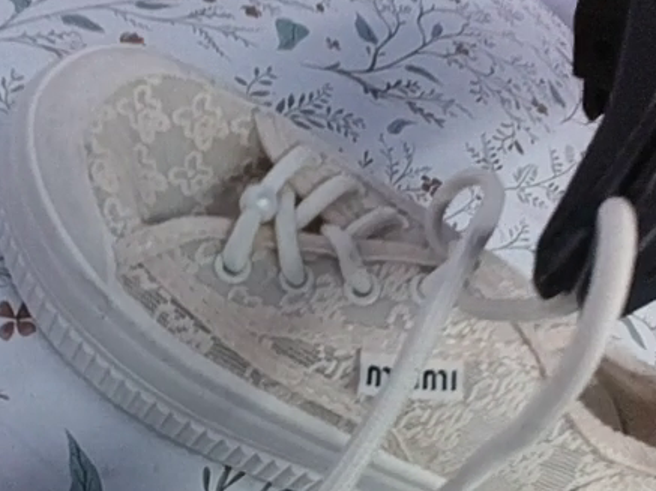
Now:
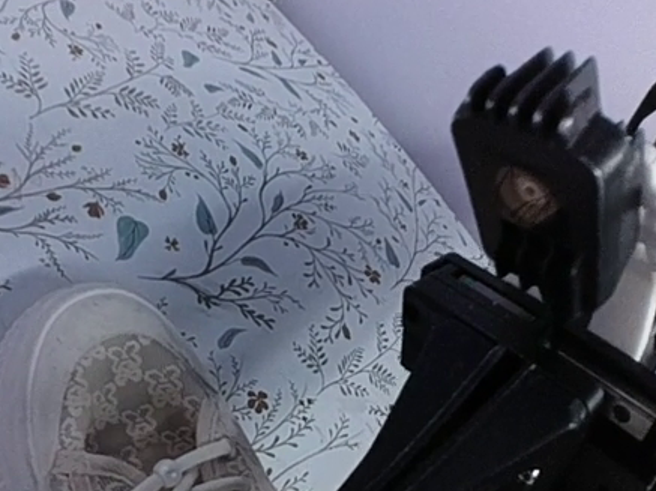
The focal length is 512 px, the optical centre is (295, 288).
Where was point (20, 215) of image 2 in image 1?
[176, 10]
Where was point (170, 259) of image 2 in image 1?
[332, 55]
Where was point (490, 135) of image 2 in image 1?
moved
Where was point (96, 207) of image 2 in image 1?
[253, 10]
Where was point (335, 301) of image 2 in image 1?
[505, 119]
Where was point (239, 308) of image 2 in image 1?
[407, 104]
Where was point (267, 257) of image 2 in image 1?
[432, 70]
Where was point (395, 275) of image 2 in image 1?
[562, 113]
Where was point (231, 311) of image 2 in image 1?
[399, 105]
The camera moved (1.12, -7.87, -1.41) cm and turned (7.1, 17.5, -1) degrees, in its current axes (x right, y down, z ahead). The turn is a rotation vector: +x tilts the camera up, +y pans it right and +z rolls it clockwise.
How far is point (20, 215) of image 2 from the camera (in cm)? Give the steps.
Same point in image 1: (176, 10)
Lens distortion: too large to triangulate
Estimated depth ~ 23.1 cm
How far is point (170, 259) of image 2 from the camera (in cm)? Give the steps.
Same point in image 1: (332, 55)
Lens distortion: too large to triangulate
Estimated depth ~ 28.3 cm
